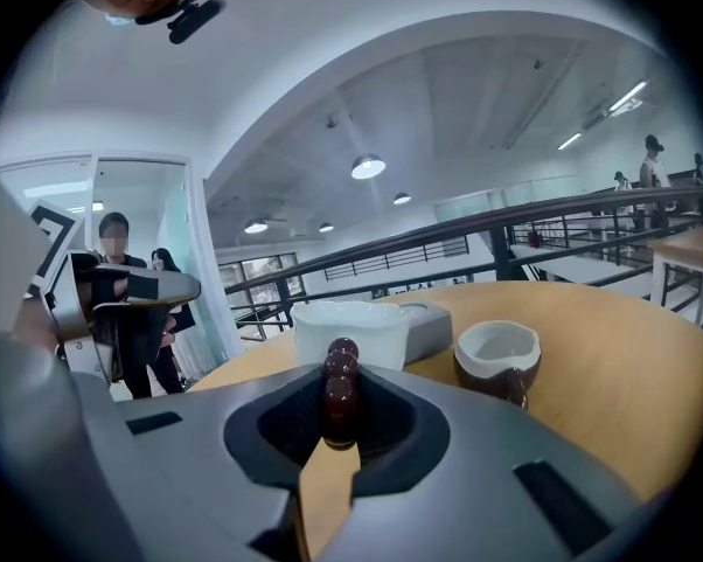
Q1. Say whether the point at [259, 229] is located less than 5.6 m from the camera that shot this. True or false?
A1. True.

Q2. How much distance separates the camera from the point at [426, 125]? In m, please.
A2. 2.90

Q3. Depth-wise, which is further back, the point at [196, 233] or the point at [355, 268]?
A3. point at [355, 268]

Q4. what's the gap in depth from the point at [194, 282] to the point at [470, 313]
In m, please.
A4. 0.22

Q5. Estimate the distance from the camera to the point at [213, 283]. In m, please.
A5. 1.35

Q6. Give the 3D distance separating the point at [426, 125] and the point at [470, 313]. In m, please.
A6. 4.42

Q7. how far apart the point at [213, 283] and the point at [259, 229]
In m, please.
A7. 2.76

